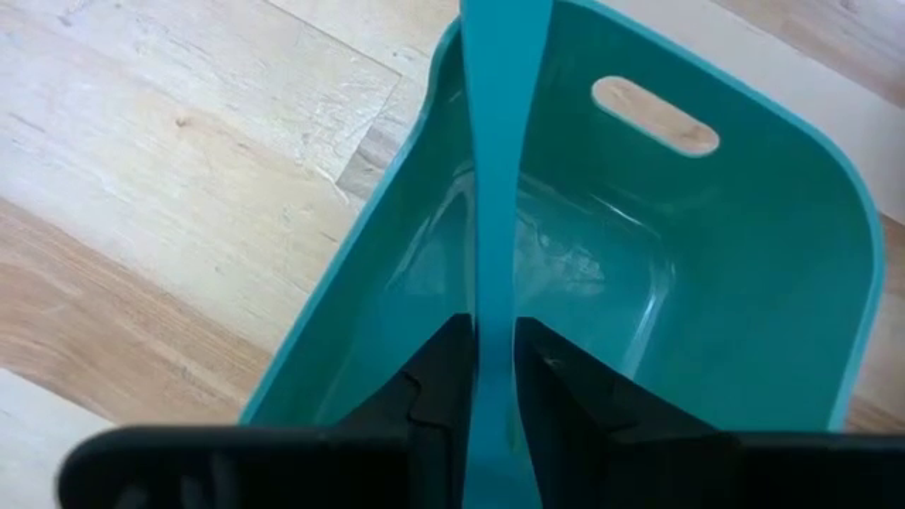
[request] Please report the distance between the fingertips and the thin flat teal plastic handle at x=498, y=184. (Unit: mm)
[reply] 37
